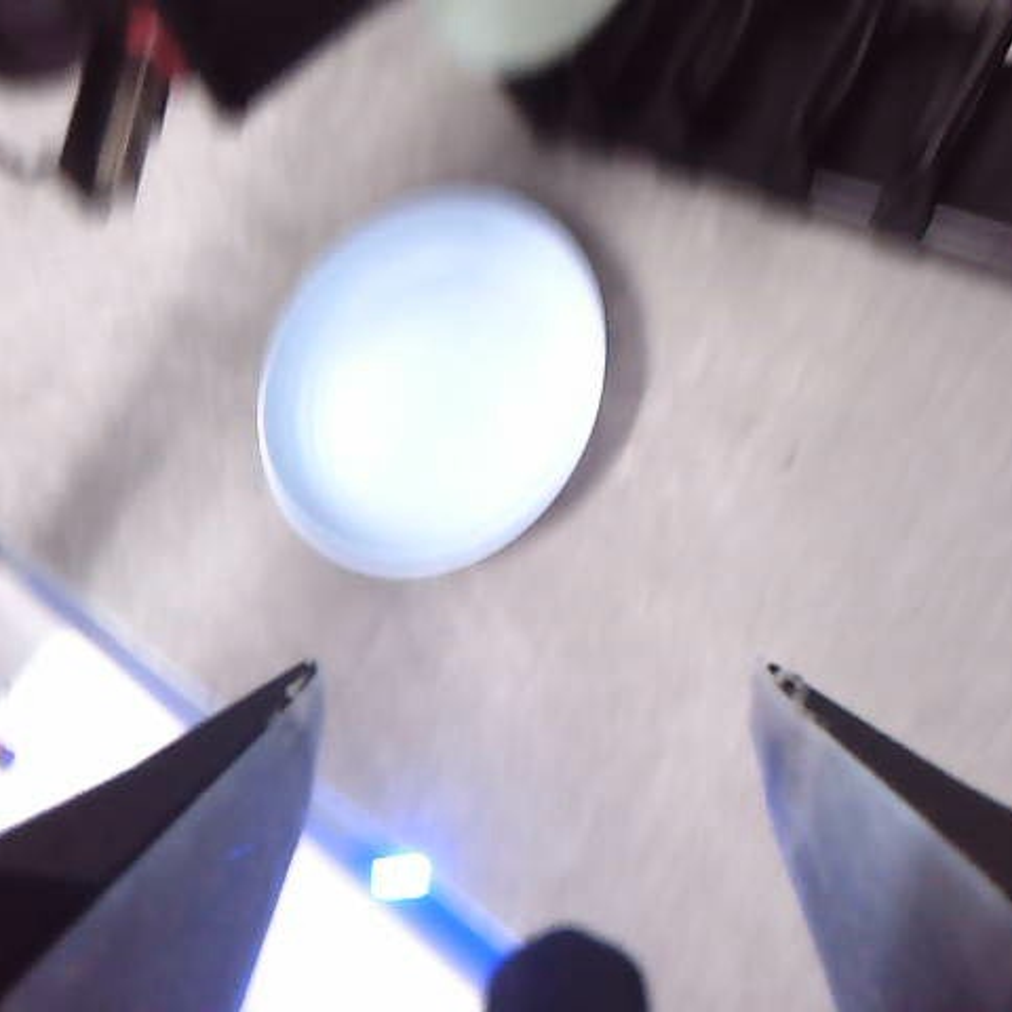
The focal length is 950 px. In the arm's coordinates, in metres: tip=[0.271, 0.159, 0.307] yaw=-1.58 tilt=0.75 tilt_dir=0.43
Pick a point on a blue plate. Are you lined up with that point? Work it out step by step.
Blue plate: at (435, 378)
Where the gripper would land, going straight down: (807, 762)
Gap right in the image ≈ -0.179 m
Gap up in the image ≈ 0.195 m
Image right, in the arm's axes = (cos(yaw), sin(yaw)) = (cos(-1.58), sin(-1.58)) = (-0.009, -1.000)
Image up, in the arm's axes = (-sin(yaw), cos(yaw)) = (1.000, -0.009)
Move = gap right × image right + gap up × image up = -0.179 × (-0.009, -1.000) + 0.195 × (1.000, -0.009) = (0.197, 0.177) m
Goal = tip + move = (0.271, 0.159) + (0.197, 0.177) = (0.468, 0.336) m
Distance to move = √(0.197² + 0.177²) = 0.265 m
Lined up (within 0.02 m)? 0.265 ≥ 0.02, so no
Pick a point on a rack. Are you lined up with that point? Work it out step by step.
Rack: at (873, 119)
Where the gripper would land, going straight down: (807, 762)
Gap right in the image ≈ 0.049 m
Gap up in the image ≈ 0.281 m
Image right, in the arm's axes = (cos(yaw), sin(yaw)) = (cos(-1.58), sin(-1.58)) = (-0.009, -1.000)
Image up, in the arm's axes = (-sin(yaw), cos(yaw)) = (1.000, -0.009)
Move = gap right × image right + gap up × image up = 0.049 × (-0.009, -1.000) + 0.281 × (1.000, -0.009) = (0.281, -0.052) m
Goal = tip + move = (0.271, 0.159) + (0.281, -0.052) = (0.552, 0.107) m
Distance to move = √(0.281² + (-0.052)²) = 0.286 m
Lined up (within 0.02 m)? 0.286 ≥ 0.02, so no
